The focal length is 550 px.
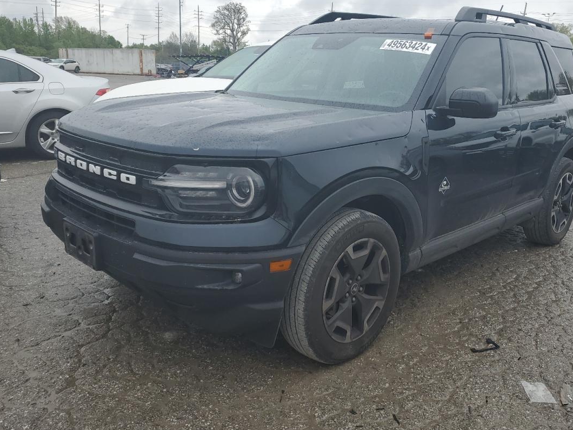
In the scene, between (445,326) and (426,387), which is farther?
(445,326)

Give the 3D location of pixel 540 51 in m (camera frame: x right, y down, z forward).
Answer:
(2.04, -1.31, 4.34)

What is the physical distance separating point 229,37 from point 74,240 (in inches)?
3086

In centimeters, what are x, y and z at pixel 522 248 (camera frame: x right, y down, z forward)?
(215, 31, 491)

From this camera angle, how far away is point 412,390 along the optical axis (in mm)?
2682

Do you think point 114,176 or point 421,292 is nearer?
point 114,176

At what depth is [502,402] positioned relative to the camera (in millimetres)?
2596

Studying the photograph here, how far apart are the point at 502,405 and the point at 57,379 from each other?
2160 mm

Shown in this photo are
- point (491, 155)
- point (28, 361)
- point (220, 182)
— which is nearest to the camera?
point (220, 182)

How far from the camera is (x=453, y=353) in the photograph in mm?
3043

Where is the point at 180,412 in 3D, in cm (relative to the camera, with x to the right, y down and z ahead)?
(-48, 89, 247)

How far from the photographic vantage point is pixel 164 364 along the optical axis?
284 cm

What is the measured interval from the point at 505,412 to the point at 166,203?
184 centimetres

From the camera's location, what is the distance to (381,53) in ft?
11.3

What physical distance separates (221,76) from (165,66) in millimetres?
55854

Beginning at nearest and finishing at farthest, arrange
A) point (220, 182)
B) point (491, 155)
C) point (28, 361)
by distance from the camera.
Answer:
point (220, 182) → point (28, 361) → point (491, 155)

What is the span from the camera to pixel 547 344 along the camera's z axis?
10.4ft

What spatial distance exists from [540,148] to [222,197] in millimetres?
2867

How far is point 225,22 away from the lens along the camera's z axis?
77863 mm

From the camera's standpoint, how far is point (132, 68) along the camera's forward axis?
6219 cm

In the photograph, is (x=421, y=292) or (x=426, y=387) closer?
(x=426, y=387)

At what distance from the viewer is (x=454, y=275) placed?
420 centimetres

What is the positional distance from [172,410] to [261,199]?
1.04m
